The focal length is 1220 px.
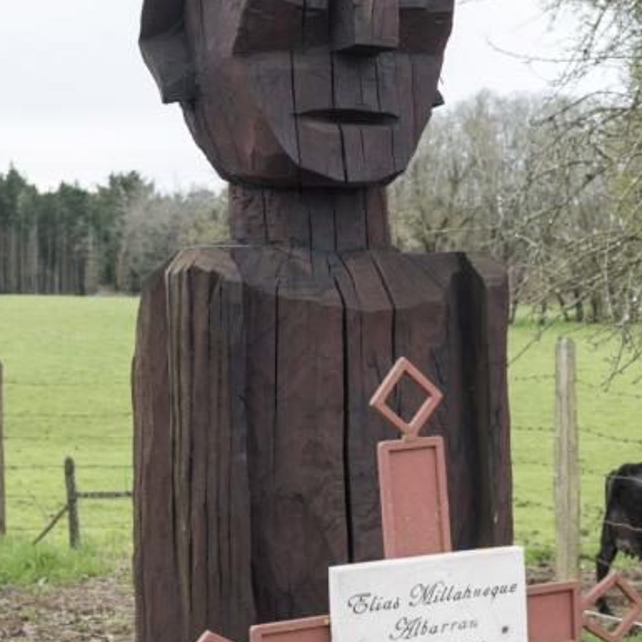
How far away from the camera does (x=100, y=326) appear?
44.4m

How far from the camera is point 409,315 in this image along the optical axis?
3022 millimetres

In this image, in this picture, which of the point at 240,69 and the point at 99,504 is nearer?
the point at 240,69

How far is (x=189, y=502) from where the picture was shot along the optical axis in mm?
2833

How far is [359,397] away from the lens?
2.97 meters

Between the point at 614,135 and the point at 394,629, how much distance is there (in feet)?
19.8

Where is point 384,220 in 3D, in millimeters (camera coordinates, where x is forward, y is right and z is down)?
(3235, 167, -264)

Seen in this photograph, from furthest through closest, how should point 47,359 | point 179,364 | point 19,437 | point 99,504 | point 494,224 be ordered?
point 47,359 > point 19,437 > point 99,504 > point 494,224 > point 179,364

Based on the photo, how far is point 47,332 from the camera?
4113cm

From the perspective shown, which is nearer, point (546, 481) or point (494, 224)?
point (494, 224)

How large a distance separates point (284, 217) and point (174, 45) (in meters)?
0.53

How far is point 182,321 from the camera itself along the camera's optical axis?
9.41 ft

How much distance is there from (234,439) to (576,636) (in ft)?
2.89

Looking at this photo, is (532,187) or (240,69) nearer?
(240,69)

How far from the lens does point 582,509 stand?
45.5ft

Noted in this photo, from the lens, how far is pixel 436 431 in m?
3.09

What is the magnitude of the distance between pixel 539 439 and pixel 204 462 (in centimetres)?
1847

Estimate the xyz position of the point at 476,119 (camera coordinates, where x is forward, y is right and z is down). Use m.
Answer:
(27.66, 3.49, -4.54)

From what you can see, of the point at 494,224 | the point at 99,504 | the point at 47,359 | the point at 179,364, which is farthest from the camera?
the point at 47,359

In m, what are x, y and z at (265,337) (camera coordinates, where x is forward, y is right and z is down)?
(2.93, -0.13, 0.04)

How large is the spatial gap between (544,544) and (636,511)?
3035 millimetres

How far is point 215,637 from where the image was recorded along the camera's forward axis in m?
2.00

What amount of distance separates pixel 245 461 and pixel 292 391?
0.76ft
